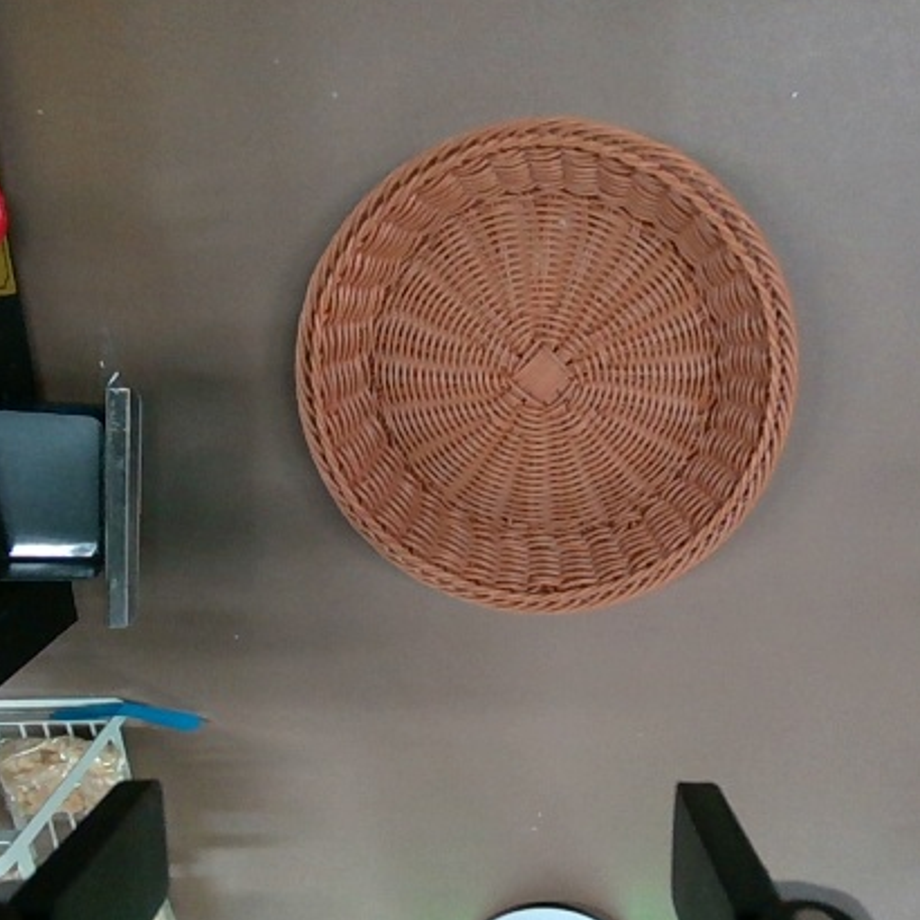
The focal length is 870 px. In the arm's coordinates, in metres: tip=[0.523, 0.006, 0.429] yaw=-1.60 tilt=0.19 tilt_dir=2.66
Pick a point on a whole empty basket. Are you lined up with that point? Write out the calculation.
Whole empty basket: pixel (550, 362)
Spot straight below the gripper: (521, 385)
Error right in the picture ≈ 0.019 m
Error up in the picture ≈ 0.016 m
Picture right, in the arm's axes = (cos(yaw), sin(yaw)) = (cos(-1.60), sin(-1.60)) = (-0.029, -1.000)
Picture up, in the arm's axes = (-sin(yaw), cos(yaw)) = (1.000, -0.029)
Move = error right × picture right + error up × picture up = 0.019 × (-0.029, -1.000) + 0.016 × (1.000, -0.029) = (0.015, -0.019) m
Target = tip + move = (0.523, 0.006) + (0.015, -0.019) = (0.538, -0.013) m
Distance to move = √(0.015² + (-0.019)²) = 0.024 m
Lined up (within 0.02 m)? 0.024 ≥ 0.02, so no
